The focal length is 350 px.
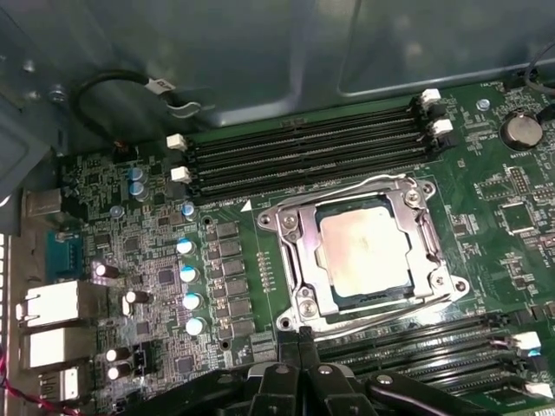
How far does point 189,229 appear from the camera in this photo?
191 mm

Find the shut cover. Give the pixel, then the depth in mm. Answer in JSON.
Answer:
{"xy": [290, 227], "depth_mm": 185}

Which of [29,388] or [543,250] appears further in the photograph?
[543,250]

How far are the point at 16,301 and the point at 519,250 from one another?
251mm

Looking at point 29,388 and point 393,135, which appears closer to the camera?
point 29,388

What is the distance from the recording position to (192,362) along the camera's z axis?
6.76 inches

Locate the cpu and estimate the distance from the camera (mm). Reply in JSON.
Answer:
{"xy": [363, 250], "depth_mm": 179}

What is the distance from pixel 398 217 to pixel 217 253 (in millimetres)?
99

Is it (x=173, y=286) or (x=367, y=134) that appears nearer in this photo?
(x=173, y=286)

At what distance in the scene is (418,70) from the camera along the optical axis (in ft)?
0.647

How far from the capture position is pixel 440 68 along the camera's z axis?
0.200 metres

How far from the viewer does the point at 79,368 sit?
15.9 centimetres

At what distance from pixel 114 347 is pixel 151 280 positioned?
0.123ft

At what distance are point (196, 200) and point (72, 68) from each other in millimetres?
82

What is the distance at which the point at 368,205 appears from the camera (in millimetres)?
189

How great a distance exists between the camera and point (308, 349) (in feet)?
0.446

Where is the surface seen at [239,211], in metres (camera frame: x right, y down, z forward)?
(-0.020, 0.000, 0.194)

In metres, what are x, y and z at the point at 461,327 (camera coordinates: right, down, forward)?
(0.094, 0.059, 0.173)

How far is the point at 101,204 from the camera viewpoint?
0.643 feet
